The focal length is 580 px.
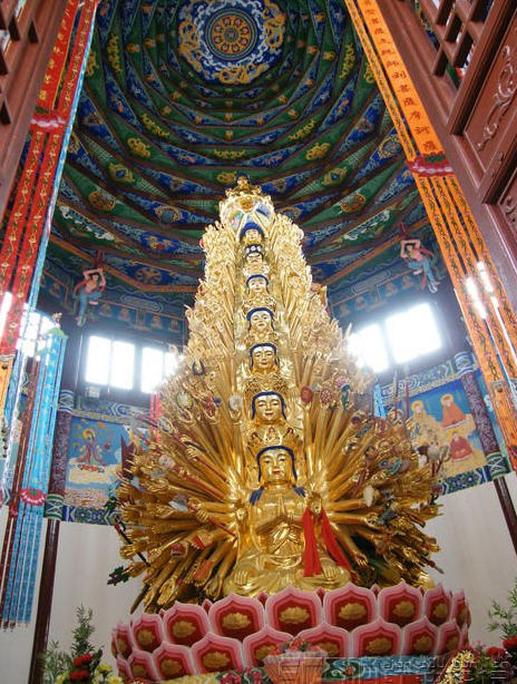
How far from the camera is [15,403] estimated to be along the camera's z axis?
3645mm

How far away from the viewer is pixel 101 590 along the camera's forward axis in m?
7.07

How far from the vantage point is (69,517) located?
7.28 m

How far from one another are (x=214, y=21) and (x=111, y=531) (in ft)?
26.9

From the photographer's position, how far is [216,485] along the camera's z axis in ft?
15.0

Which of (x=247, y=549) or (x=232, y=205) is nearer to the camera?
(x=247, y=549)

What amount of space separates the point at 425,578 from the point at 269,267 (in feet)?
11.3

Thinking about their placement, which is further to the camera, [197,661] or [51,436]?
[51,436]

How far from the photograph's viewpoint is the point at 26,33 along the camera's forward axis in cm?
321

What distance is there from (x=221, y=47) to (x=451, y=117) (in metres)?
8.37

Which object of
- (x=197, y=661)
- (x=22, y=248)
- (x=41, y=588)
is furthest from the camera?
(x=41, y=588)

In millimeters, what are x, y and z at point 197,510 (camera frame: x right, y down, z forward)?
(-443, 1231, 4203)

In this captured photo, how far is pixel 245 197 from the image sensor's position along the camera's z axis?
272 inches

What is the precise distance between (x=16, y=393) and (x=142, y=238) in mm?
6389

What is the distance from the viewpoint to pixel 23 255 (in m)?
4.04

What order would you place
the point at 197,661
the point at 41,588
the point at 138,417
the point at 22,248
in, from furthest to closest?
1. the point at 41,588
2. the point at 138,417
3. the point at 22,248
4. the point at 197,661

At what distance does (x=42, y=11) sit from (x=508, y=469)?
6.61 metres

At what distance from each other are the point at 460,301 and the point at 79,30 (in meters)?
4.32

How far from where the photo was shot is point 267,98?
10086 mm

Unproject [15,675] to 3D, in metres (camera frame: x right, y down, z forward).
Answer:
(-2.49, 3.41, 5.90)

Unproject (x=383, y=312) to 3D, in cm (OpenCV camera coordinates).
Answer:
(205, -48, 942)

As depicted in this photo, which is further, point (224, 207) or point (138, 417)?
point (224, 207)

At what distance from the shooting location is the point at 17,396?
3.67m
